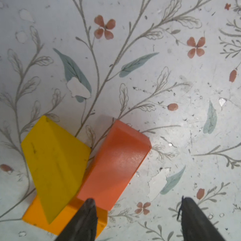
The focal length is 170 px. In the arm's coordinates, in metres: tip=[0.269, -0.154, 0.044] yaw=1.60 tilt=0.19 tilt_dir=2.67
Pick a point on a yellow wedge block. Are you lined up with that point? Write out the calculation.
Yellow wedge block: pixel (56, 161)
Going straight down, the gripper lands at: (136, 173)
Offset right in the picture ≈ -0.049 m
Offset up in the picture ≈ 0.019 m
Picture right, in the arm's axes = (cos(yaw), sin(yaw)) = (cos(1.60), sin(1.60)) = (-0.029, 1.000)
Picture up, in the arm's axes = (-sin(yaw), cos(yaw)) = (-1.000, -0.029)
Move = offset right × picture right + offset up × picture up = -0.049 × (-0.029, 1.000) + 0.019 × (-1.000, -0.029) = (-0.018, -0.050) m
Target = tip + move = (0.269, -0.154) + (-0.018, -0.050) = (0.251, -0.204) m
Distance to move = √((-0.018)² + (-0.050)²) = 0.053 m
Lined up (within 0.02 m)? 0.053 ≥ 0.02, so no
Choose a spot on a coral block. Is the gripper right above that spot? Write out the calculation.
Coral block: pixel (120, 161)
Going straight down, the gripper lands at: (136, 173)
Offset right in the picture ≈ -0.011 m
Offset up in the picture ≈ 0.010 m
Picture right, in the arm's axes = (cos(yaw), sin(yaw)) = (cos(1.60), sin(1.60)) = (-0.029, 1.000)
Picture up, in the arm's axes = (-sin(yaw), cos(yaw)) = (-1.000, -0.029)
Move = offset right × picture right + offset up × picture up = -0.011 × (-0.029, 1.000) + 0.010 × (-1.000, -0.029) = (-0.010, -0.011) m
Target = tip + move = (0.269, -0.154) + (-0.010, -0.011) = (0.259, -0.165) m
Distance to move = √((-0.010)² + (-0.011)²) = 0.015 m
Lined up (within 0.02 m)? 0.015 < 0.02, so yes
